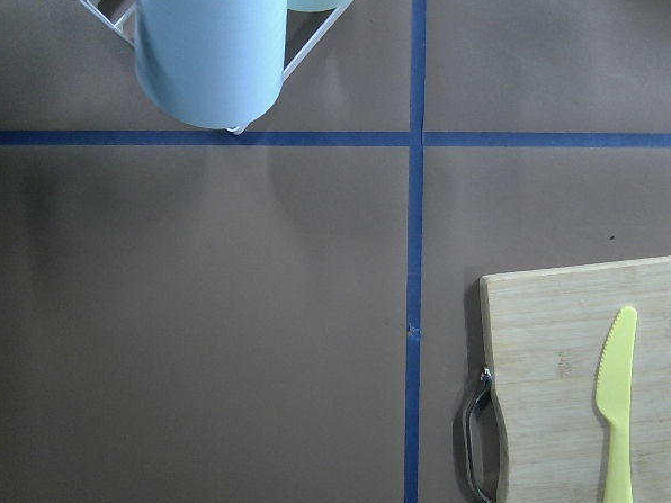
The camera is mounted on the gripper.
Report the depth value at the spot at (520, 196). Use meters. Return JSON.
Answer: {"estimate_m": 0.359}
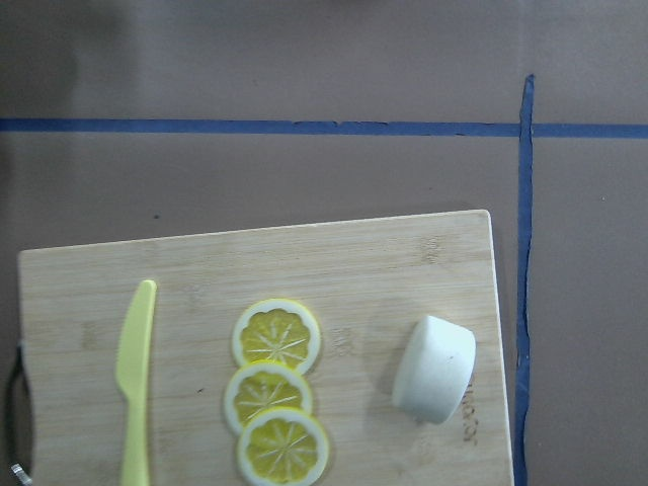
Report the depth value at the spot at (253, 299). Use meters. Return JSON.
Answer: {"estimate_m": 0.324}
